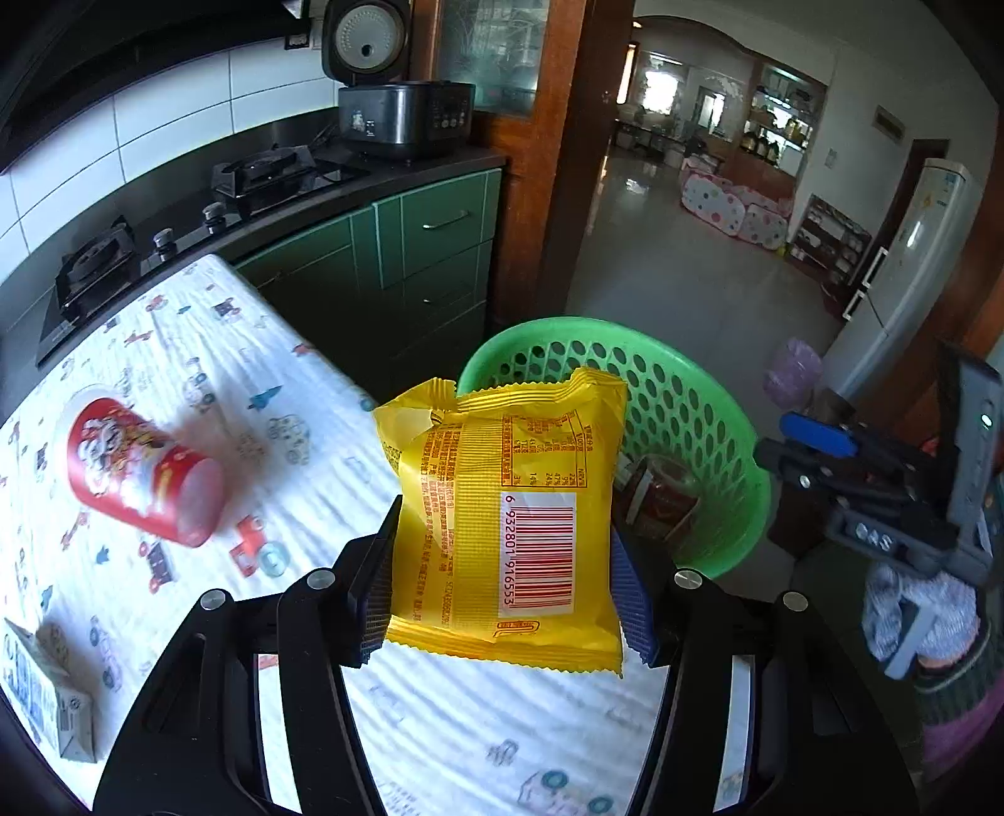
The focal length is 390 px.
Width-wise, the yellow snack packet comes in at 0.058 metres.
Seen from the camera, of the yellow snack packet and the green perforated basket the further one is the green perforated basket.
